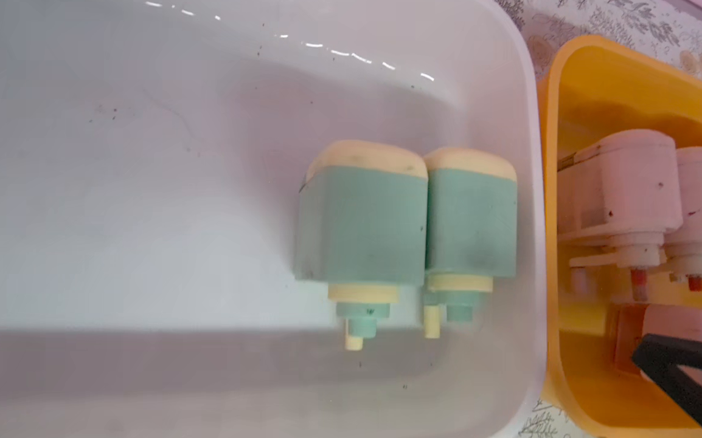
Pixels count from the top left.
Can you see whether the surface at (464, 129) or the white storage box at pixel (519, 55) is farther from the camera? Answer in a sentence. -> Ranking the surface at (464, 129) and the white storage box at pixel (519, 55) by depth, the farther comes out as the surface at (464, 129).
Kindly provide the distance between the surface at (173, 262) and the white storage box at pixel (519, 55). Answer in a sentence. -> The real-world distance between the surface at (173, 262) and the white storage box at pixel (519, 55) is approximately 23.6cm.
How far from the surface at (464, 129) is the surface at (138, 250)? Answer in a sentence. -> The estimated distance from the surface at (464, 129) to the surface at (138, 250) is 22.4cm.
Is it the case that the surface at (575, 373) is closer to the camera than the surface at (180, 296)? -> No.
distance camera the surface at (127, 150)
Answer in a sentence. -> From the lens, the surface at (127, 150) is about 24.1cm away.
